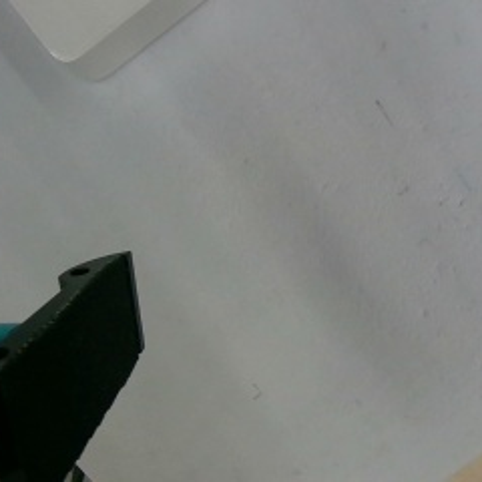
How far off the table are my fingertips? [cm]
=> About 10.8 centimetres.
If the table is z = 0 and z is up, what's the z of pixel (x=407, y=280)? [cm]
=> About 0.0 centimetres.
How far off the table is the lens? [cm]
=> About 21.8 centimetres.
